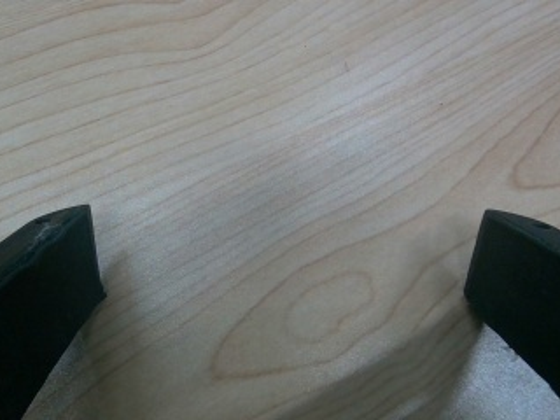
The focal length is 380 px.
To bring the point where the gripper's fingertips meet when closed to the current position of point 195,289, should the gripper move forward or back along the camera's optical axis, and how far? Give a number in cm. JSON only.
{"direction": "back", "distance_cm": 1.9}

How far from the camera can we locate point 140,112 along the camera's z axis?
0.381ft

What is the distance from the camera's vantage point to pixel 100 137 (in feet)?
0.365

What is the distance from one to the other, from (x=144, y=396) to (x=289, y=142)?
0.078 meters

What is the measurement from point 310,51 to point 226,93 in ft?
0.112

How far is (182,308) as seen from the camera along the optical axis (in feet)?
0.303

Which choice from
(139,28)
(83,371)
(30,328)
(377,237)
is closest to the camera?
(30,328)

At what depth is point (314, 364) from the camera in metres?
0.090

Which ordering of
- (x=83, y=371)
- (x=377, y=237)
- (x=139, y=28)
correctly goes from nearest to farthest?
(x=83, y=371), (x=377, y=237), (x=139, y=28)

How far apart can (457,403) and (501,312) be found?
2.5 centimetres

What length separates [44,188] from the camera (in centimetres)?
10.3

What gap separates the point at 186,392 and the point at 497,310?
6.9 cm

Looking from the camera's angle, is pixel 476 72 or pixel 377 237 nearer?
pixel 377 237

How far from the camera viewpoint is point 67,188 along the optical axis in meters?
0.104

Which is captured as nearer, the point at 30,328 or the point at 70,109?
the point at 30,328

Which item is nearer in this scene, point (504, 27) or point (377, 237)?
point (377, 237)

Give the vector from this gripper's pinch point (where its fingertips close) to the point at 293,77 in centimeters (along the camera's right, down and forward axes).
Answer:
(0.5, -5.1, 1.2)

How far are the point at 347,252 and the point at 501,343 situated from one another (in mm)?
42

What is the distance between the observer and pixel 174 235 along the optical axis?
10.0 centimetres

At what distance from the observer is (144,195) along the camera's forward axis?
0.105 meters

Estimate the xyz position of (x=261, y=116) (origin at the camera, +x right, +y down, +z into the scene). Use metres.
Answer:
(-0.006, -0.029, 0.119)

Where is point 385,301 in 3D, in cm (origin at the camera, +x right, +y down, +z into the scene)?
(2.6, 2.3, 9.8)

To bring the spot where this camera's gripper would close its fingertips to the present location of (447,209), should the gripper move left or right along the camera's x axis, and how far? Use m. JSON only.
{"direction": "right", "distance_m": 0.047}

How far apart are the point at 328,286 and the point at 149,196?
5.4 centimetres

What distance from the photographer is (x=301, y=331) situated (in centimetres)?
9.3

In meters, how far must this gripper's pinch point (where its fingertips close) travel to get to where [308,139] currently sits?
0.031

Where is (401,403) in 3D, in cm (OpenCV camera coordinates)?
(2.7, 4.4, 8.8)
